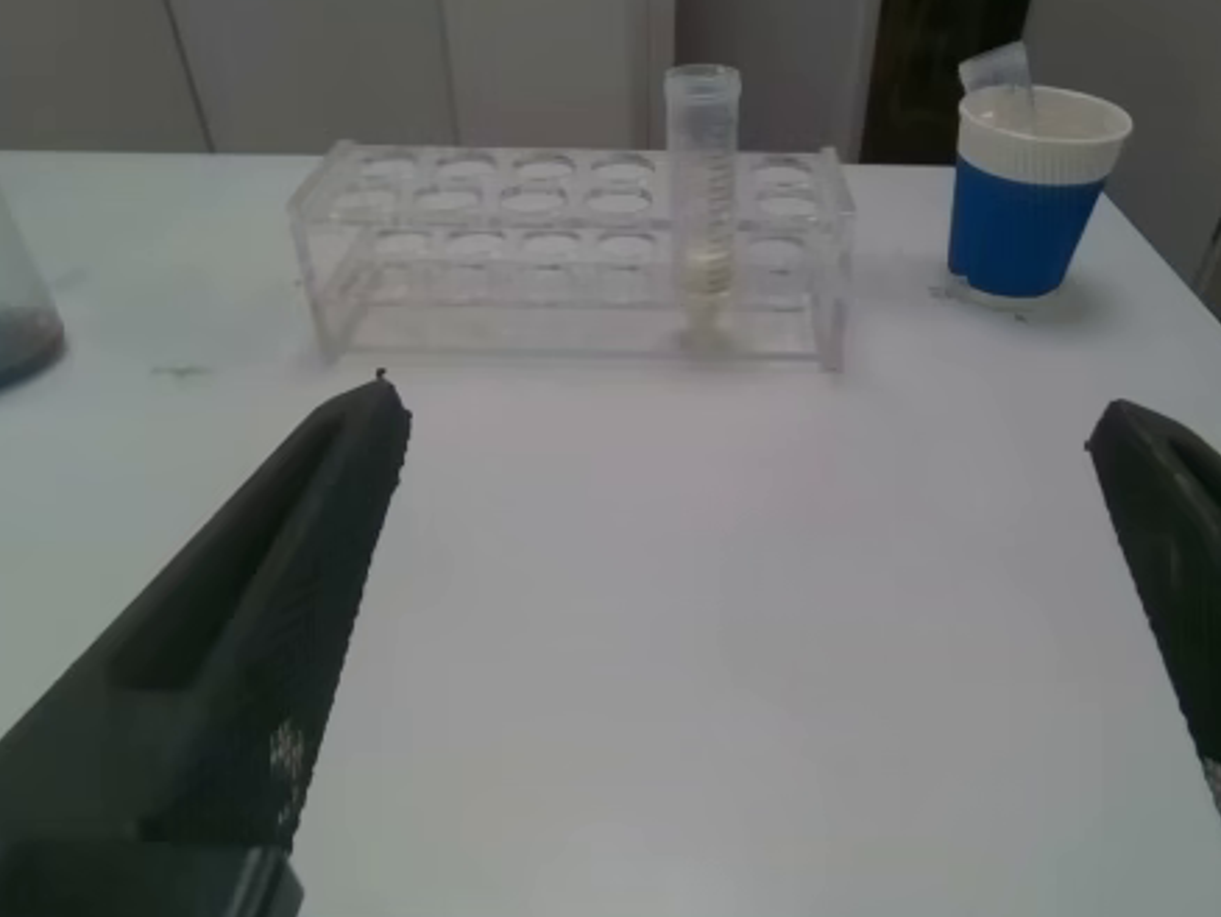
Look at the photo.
Input: Can I get the width of the cup located at (1043,135)? I need it in centimeters. Roughly is fine. Say it as you would aloud.
Output: Six centimetres.
